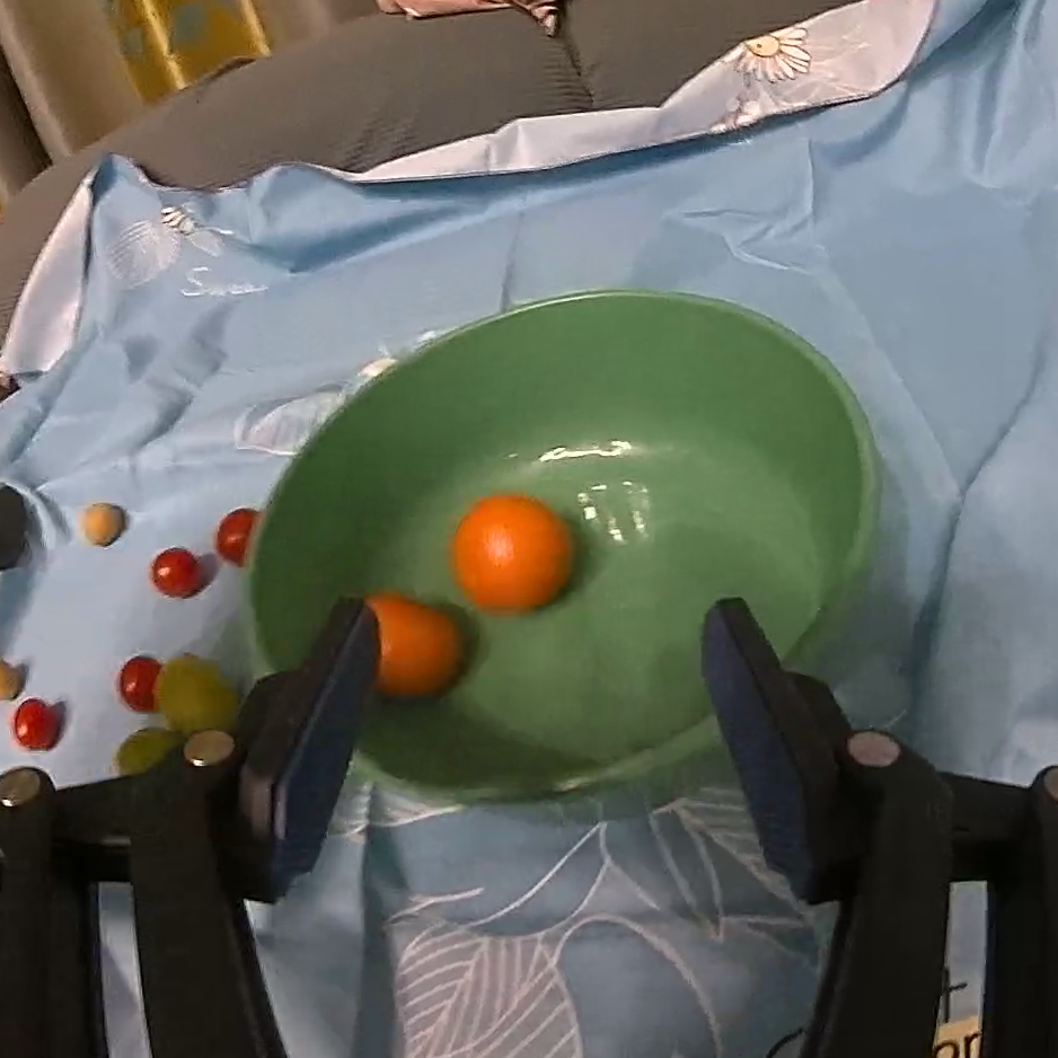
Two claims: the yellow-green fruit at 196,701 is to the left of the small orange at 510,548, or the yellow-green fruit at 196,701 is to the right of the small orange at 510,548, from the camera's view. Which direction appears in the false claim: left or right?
right
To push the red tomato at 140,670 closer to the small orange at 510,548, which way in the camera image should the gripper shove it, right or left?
right
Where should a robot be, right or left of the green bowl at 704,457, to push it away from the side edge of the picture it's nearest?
right
